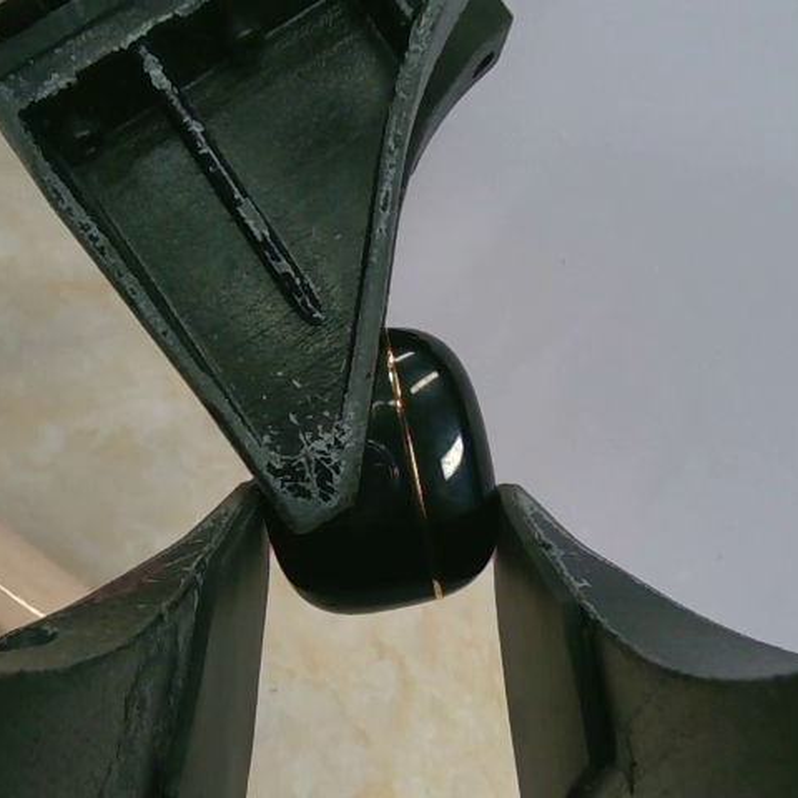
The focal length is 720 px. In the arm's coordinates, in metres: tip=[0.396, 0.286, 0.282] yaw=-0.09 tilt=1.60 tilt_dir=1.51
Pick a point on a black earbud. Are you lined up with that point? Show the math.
Black earbud: pixel (403, 549)
Going straight down, the gripper lands at: (386, 503)
Offset right in the image ≈ -0.005 m, after correcting for the viewing angle (in raw pixels, the point is right of the landing spot)
Offset up in the image ≈ -0.016 m
Image right, in the arm's axes = (cos(yaw), sin(yaw)) = (cos(-0.09), sin(-0.09)) = (0.996, -0.090)
Image up, in the arm's axes = (-sin(yaw), cos(yaw)) = (0.090, 0.996)
Move = offset right * image right + offset up * image up = -0.005 * (0.996, -0.090) + (-0.016) * (0.090, 0.996) = (-0.006, -0.015) m
New position = tip + move = (0.396, 0.286) + (-0.006, -0.015) = (0.390, 0.271) m
Distance to move = sqrt((-0.006)^2 + (-0.015)^2) = 0.016 m
Lined up (within 0.02 m)? 0.016 < 0.02, so yes
